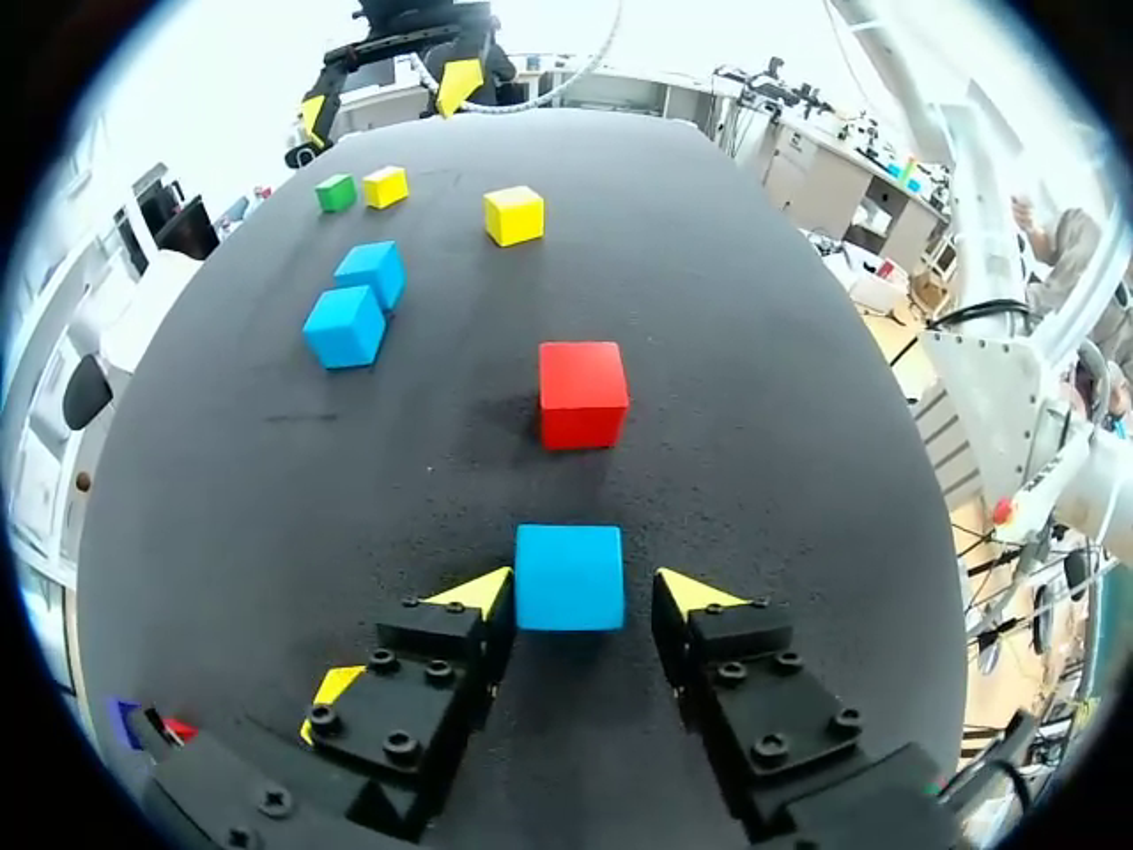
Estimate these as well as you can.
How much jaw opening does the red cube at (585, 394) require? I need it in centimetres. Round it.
3

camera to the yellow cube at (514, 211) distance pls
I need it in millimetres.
201

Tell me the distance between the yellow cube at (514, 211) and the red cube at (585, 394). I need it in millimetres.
151

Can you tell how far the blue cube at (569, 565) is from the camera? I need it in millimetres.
97

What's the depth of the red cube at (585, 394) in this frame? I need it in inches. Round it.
5

